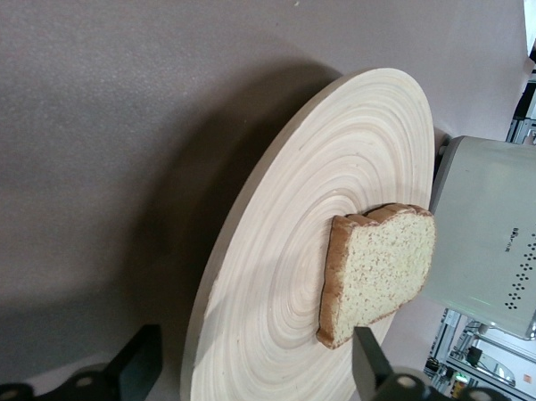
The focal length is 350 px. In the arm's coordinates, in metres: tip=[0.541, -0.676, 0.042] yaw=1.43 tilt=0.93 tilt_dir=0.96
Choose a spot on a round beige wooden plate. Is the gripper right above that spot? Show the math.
Round beige wooden plate: at (356, 151)
Going straight down, the gripper lands at: (226, 328)
Offset right in the picture ≈ 0.134 m
Offset up in the picture ≈ 0.061 m
Picture right, in the arm's axes = (cos(yaw), sin(yaw)) = (cos(1.43), sin(1.43)) = (0.140, 0.990)
Picture up, in the arm's axes = (-sin(yaw), cos(yaw)) = (-0.990, 0.140)
Move = offset right × picture right + offset up × picture up = 0.134 × (0.140, 0.990) + 0.061 × (-0.990, 0.140) = (-0.042, 0.141) m
New position = tip + move = (0.541, -0.676) + (-0.042, 0.141) = (0.499, -0.535) m
Distance to move = √((-0.042)² + 0.141²) = 0.147 m
Lined up (within 0.02 m)? 0.147 ≥ 0.02, so no
